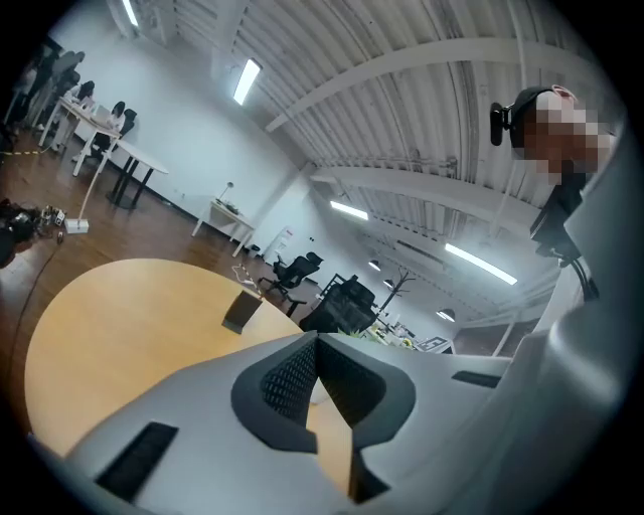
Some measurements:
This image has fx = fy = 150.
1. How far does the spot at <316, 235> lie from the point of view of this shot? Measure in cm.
527.1 cm, roughly.
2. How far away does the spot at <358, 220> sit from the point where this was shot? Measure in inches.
About 185.6 in.
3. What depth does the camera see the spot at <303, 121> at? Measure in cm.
Depth: 244.0 cm.
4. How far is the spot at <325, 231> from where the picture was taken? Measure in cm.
The depth is 542.2 cm.
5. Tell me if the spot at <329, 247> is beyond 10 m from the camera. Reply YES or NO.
NO.
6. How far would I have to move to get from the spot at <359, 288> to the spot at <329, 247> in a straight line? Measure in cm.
Around 437.8 cm, point to point.
